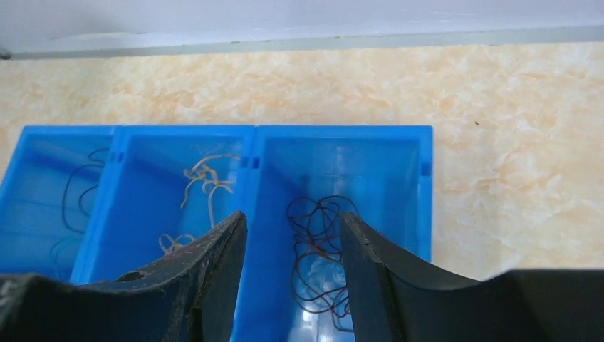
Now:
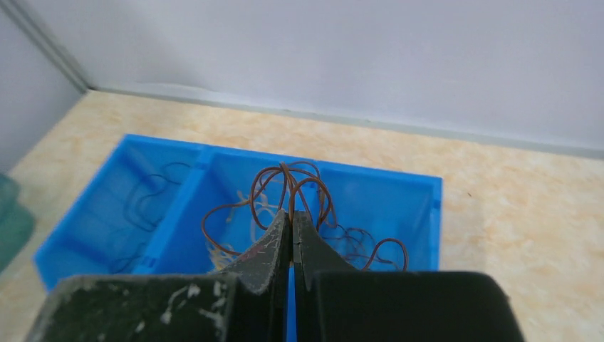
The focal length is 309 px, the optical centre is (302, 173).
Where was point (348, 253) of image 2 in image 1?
[325, 227]
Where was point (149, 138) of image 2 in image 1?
[53, 127]
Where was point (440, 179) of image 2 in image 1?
[430, 128]
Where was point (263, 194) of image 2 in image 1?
[212, 170]
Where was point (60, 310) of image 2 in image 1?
on the gripper
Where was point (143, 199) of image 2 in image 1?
[83, 195]
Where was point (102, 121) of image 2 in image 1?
[23, 100]
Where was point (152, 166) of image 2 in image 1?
[77, 156]
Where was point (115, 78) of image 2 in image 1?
[23, 39]
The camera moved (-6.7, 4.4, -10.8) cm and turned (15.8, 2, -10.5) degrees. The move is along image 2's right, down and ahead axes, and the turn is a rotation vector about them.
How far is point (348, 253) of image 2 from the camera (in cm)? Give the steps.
Same point in image 1: (325, 227)
Lens distortion: small
Corrected for the turn = (325, 227) rotated by (-15.8, -2, 10.5) degrees = (296, 324)
Parallax in y = 324 − 253 = 71 px
Pixels from centre = 324 − 173 = 151 px
Depth = (focal length × move down − pixels from centre × move ahead) / parallax = (309 × 4.4 − 151 × (-10.8)) / 71 = (1359.6 − (-1630.8)) / 71 = 2990.4 / 71 = 42.1 cm
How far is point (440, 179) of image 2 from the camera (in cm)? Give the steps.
Same point in image 1: (430, 128)
Lens distortion: small
Corrected for the turn = (430, 128) rotated by (-15.8, -2, 10.5) degrees = (417, 236)
Parallax in y = 236 − 179 = 57 px
Pixels from centre = 236 − 173 = 63 px
Depth = (focal length × move down − pixels from centre × move ahead) / parallax = (309 × 4.4 − 63 × (-10.8)) / 57 = (1359.6 − (-680.4)) / 57 = 2040 / 57 = 35.8 cm
